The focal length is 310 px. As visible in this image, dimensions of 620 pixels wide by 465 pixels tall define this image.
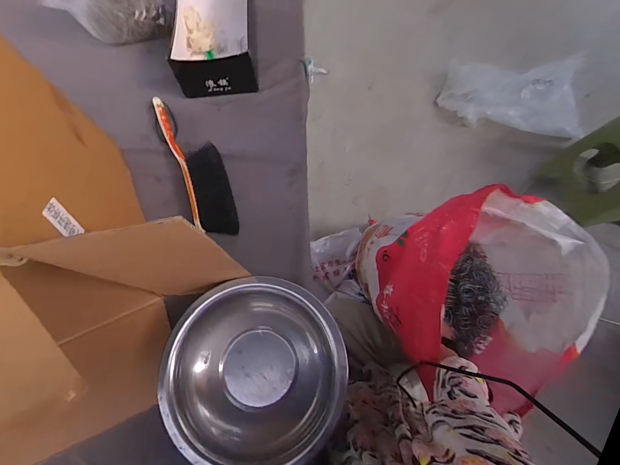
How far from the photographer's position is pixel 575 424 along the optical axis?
1.207ft

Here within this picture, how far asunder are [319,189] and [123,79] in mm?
808

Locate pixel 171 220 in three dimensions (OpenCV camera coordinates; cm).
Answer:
(-12.8, -1.1, 29.0)

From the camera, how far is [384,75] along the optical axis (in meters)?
1.36

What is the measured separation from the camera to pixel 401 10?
1.52m

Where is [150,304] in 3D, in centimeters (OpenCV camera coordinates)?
(-29.1, 13.1, 56.7)

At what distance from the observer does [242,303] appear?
0.55 metres

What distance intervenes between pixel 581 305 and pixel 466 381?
0.680ft

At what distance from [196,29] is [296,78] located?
0.29 metres

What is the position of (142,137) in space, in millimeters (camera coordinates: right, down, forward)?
(-387, -219, 725)

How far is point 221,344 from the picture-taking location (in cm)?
55.0

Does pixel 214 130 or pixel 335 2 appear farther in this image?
pixel 335 2

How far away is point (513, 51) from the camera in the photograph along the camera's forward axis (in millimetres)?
1107

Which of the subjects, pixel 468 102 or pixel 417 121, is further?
pixel 417 121

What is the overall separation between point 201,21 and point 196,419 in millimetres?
876

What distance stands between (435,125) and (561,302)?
91.0 centimetres

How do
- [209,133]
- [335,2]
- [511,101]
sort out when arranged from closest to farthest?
[209,133], [511,101], [335,2]

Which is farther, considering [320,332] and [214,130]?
[214,130]

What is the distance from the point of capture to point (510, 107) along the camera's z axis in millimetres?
1075

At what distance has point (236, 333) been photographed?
0.56 m

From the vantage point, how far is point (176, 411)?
19.06 inches

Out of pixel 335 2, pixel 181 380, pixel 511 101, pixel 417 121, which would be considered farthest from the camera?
pixel 335 2

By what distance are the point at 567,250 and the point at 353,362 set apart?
0.48 meters
